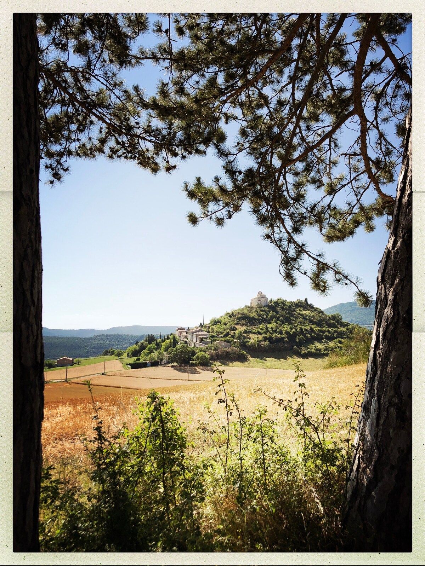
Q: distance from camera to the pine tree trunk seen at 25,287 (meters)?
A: About 2.36 meters.
